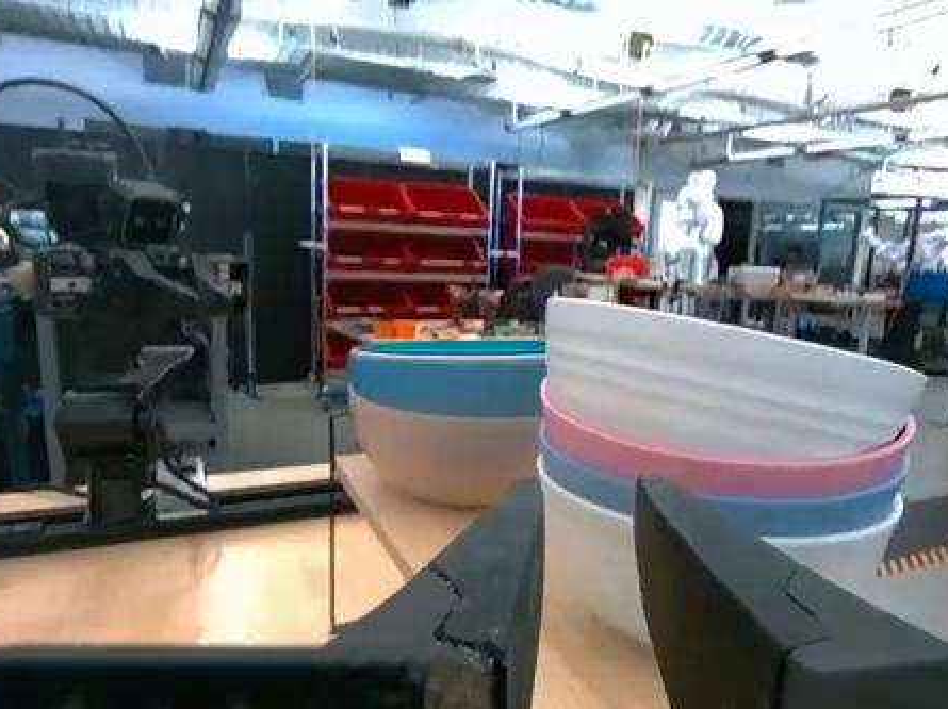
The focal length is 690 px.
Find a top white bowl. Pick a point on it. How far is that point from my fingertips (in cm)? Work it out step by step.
Where the fingertips would meet: pixel (584, 506), depth: about 10.9 cm
Top white bowl: pixel (689, 384), depth: about 21.4 cm
Ahead = object depth - fingertip depth = 21.4 - 10.9 = 10.5 cm
Right of the fingertips: about 4.3 cm
Down from the fingertips: about -2.0 cm
Distance = sqrt(ahead^2 + right^2 + down^2) = sqrt(10.5^2 + 4.3^2 + (-2.0)^2) = 11.5 cm
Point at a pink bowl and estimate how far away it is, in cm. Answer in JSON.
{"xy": [708, 475], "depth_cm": 21.5}
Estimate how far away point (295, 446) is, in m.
3.71
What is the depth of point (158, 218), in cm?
59.8
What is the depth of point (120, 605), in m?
0.57
